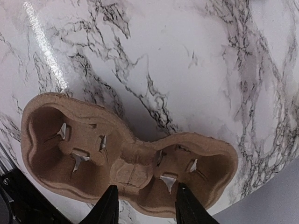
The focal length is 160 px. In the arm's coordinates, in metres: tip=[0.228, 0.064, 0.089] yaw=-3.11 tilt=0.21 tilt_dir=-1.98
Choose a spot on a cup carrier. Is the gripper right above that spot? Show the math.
Cup carrier: pixel (70, 140)
Spot straight below the gripper: (143, 162)
Gap right in the image ~ -0.077 m
Gap up in the image ~ 0.001 m
Image right, in the arm's axes = (cos(yaw), sin(yaw)) = (cos(-3.11), sin(-3.11)) = (-1.000, -0.032)
Image up, in the arm's axes = (-sin(yaw), cos(yaw)) = (0.032, -1.000)
Move = gap right * image right + gap up * image up = -0.077 * (-1.000, -0.032) + 0.001 * (0.032, -1.000) = (0.077, 0.001) m
Goal = tip + move = (0.228, 0.064) + (0.077, 0.001) = (0.305, 0.065) m
Distance to move = sqrt(0.077**2 + 0.001**2) = 0.077 m
Lined up (within 0.02 m)? 0.077 >= 0.02, so no
